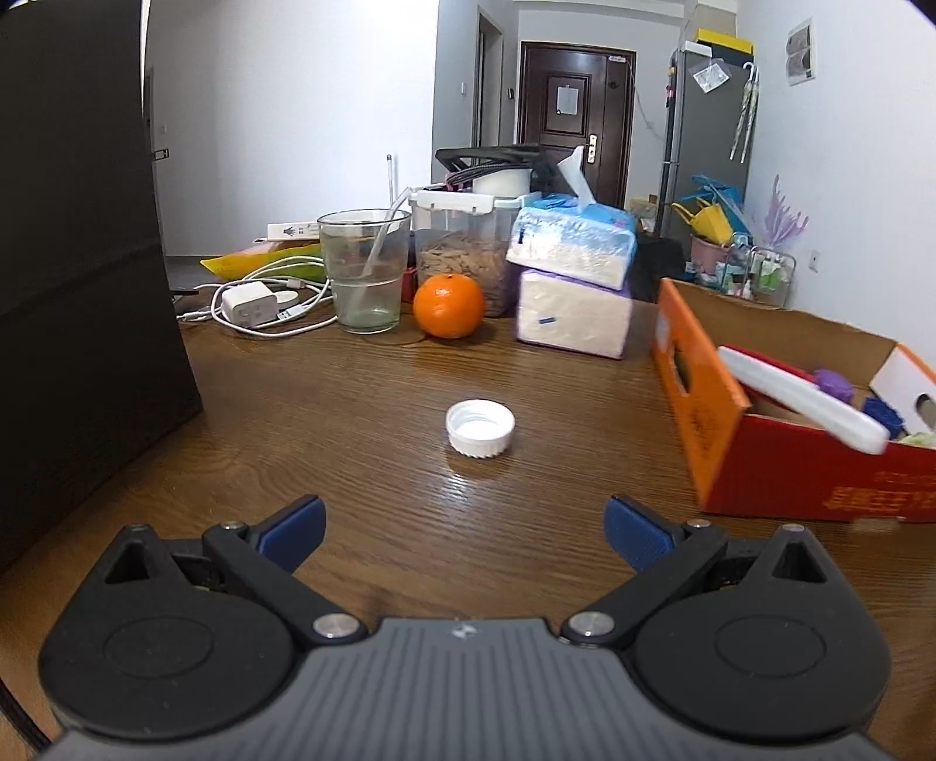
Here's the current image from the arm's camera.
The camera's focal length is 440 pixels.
When the white charger at (249, 303) and the bench at (362, 410) are compared by camera distance, the farther is the white charger.
In terms of distance to the camera, between the orange at (449, 305) and the white cap at (479, 428) the larger belongs to the orange.
Relative to the camera, the red box at (819, 474) sits at a depth of 181 millimetres.
The true width of the orange at (449, 305) is 62 millimetres.
